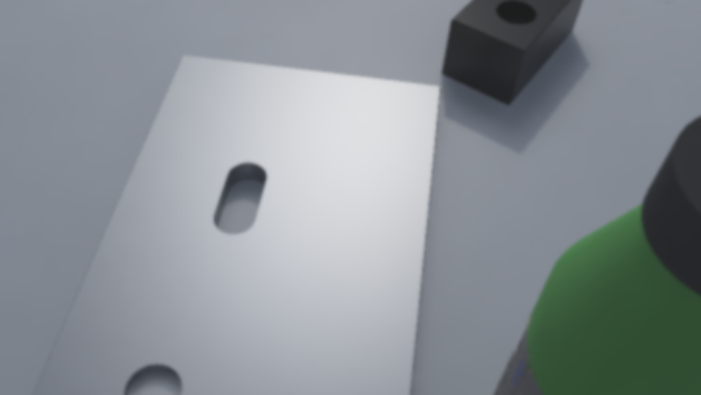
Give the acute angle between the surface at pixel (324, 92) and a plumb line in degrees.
90

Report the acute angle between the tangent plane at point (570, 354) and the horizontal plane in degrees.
69

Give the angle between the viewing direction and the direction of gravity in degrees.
40

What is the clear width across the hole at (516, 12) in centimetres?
1.7

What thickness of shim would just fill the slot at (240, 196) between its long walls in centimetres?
1.5

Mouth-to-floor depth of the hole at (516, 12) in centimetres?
0.8

